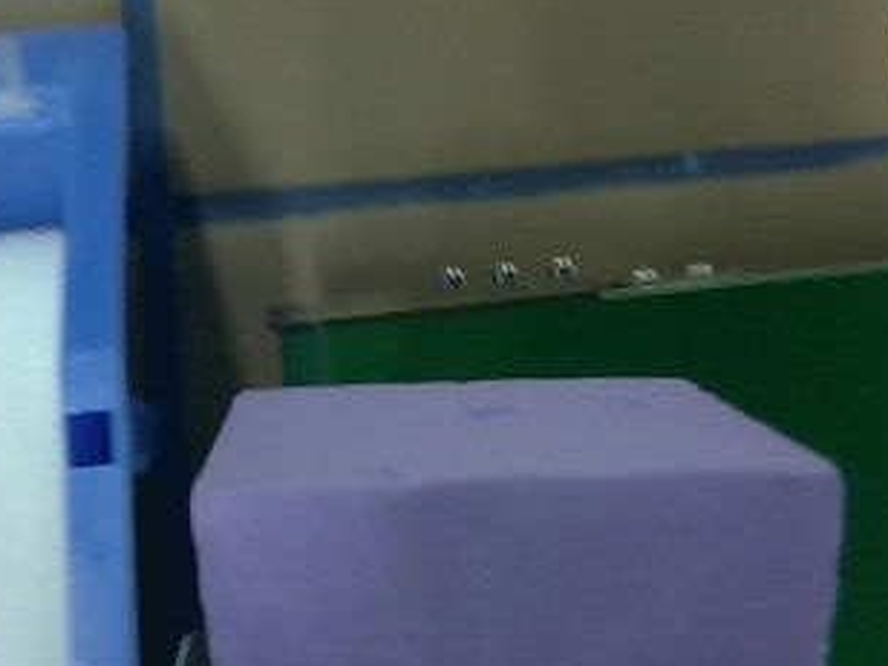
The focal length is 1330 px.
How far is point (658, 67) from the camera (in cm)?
41.7
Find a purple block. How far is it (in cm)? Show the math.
Pixel: (514, 621)
Opposite edges: (209, 644), (828, 644)
Size in pixels = 828 − 209 = 619 px
True size ≈ 6.7 cm
Depth = focal length × true size / size in pixels = 1330 × 6.7 / 619 = 14.4 cm
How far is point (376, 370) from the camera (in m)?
0.323
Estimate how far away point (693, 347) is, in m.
0.333
